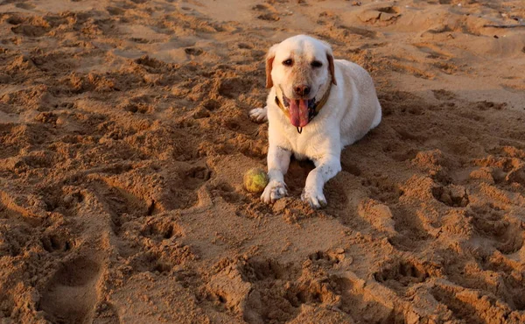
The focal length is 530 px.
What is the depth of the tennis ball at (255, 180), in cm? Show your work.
Endpoints: (255, 167), (255, 193)
Physical span ≈ 20.4 cm
Apparent span = 193 - 167 = 26 px
Distance from the camera = focal length * physical span / apparent span = 530 * 20.4 / 26 = 415.8 cm
